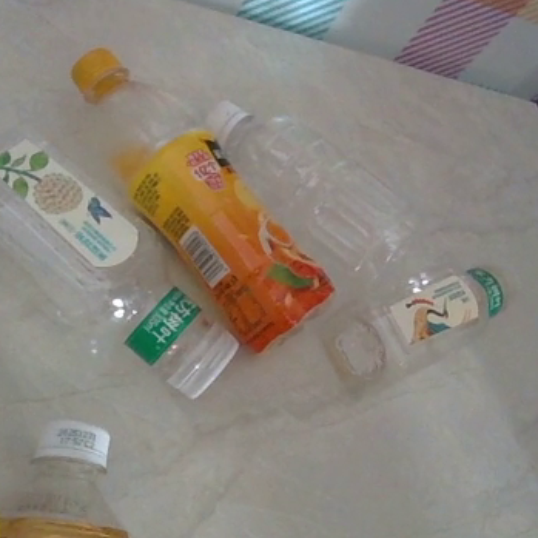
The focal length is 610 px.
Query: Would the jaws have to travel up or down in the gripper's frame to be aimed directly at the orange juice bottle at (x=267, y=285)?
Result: Down.
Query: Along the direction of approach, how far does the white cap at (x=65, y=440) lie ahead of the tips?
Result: 13.4 cm.
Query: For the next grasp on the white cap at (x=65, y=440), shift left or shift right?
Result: Left.
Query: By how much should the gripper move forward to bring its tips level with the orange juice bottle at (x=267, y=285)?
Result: 22.8 cm.
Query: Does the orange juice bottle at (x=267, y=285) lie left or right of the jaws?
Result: Left.
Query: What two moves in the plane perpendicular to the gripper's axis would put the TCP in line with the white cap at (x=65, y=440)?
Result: Left: 9.7 cm, then down: 10.2 cm.
